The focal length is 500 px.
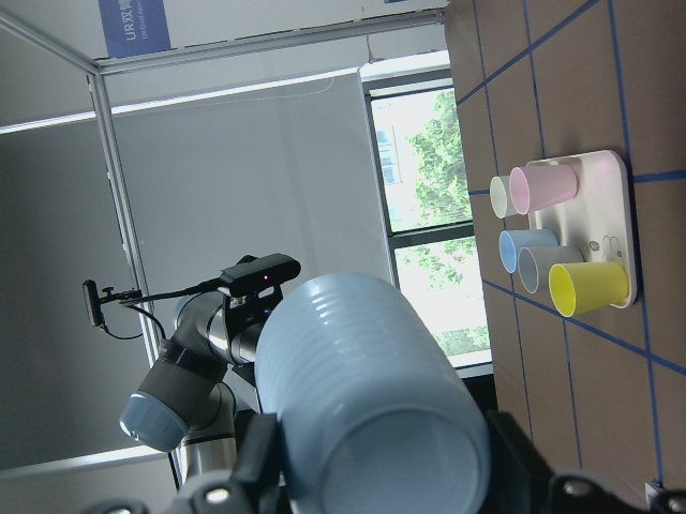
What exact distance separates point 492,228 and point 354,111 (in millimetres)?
1250

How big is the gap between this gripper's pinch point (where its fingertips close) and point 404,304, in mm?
46

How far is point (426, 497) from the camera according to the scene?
0.129 meters

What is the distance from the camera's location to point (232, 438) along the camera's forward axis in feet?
2.169

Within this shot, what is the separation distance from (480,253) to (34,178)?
2055 mm

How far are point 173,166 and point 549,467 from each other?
2.379m

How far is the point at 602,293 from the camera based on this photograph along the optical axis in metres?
0.672

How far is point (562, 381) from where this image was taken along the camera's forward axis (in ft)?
3.181

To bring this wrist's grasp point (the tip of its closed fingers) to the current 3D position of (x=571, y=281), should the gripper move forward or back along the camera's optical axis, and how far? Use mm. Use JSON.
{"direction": "forward", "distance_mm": 509}

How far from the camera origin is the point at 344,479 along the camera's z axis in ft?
0.409

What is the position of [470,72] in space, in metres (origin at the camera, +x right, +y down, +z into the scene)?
(0.288, -0.434, 1.182)

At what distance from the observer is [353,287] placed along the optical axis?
0.578 ft

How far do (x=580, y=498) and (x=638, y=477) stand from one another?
80.2cm

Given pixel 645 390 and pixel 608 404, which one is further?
pixel 608 404

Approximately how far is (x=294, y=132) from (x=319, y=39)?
3.379ft

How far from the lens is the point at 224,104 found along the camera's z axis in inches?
88.62

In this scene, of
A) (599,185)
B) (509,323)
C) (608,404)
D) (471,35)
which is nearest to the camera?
(599,185)

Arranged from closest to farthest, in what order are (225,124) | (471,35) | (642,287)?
1. (642,287)
2. (471,35)
3. (225,124)

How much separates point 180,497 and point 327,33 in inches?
51.25

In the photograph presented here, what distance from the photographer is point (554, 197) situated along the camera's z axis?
0.769 metres

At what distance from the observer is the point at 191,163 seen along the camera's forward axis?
7.503ft

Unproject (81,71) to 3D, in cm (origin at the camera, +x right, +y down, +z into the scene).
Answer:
(-69.5, -47.5, 128.3)

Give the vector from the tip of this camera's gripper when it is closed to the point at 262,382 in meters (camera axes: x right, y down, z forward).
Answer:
(-0.039, -0.018, 0.003)

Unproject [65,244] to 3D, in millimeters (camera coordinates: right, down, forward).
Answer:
(-1328, -43, 2317)

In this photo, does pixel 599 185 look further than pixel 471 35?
No

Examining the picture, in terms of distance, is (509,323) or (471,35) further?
(509,323)

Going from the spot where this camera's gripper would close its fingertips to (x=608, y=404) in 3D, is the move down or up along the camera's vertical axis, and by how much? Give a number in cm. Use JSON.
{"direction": "down", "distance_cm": 18.4}
